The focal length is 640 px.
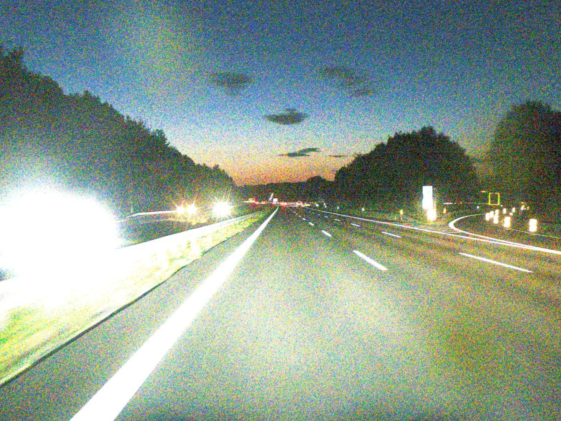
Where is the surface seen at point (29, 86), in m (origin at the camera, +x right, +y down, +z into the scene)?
(-26.83, -12.68, 68.99)

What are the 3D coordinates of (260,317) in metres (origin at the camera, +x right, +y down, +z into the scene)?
(-0.28, 1.41, 8.84)

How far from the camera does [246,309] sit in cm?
943

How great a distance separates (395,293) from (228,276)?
4.03 meters

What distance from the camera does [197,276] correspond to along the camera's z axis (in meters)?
13.5

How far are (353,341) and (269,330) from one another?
1124mm

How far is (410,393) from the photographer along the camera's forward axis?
529 centimetres

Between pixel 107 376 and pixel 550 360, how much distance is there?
171 inches

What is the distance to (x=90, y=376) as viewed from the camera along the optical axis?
19.0 ft

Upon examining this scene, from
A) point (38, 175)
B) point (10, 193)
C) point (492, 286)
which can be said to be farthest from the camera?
point (38, 175)

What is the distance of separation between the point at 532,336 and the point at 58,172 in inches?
3039

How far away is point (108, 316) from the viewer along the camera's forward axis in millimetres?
9337

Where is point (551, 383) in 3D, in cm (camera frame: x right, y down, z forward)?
(240, 146, 562)

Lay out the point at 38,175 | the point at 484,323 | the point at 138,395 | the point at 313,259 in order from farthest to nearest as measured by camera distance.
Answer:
the point at 38,175 > the point at 313,259 > the point at 484,323 > the point at 138,395

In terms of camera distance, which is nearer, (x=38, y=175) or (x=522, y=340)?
(x=522, y=340)

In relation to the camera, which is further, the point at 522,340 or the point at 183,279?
the point at 183,279

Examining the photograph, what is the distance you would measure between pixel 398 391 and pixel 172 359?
229cm

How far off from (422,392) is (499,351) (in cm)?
193

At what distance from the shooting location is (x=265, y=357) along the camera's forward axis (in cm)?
652

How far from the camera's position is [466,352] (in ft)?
22.4

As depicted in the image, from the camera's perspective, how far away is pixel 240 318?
28.2 feet

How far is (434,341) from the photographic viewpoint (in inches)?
285

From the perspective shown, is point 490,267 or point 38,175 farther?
point 38,175
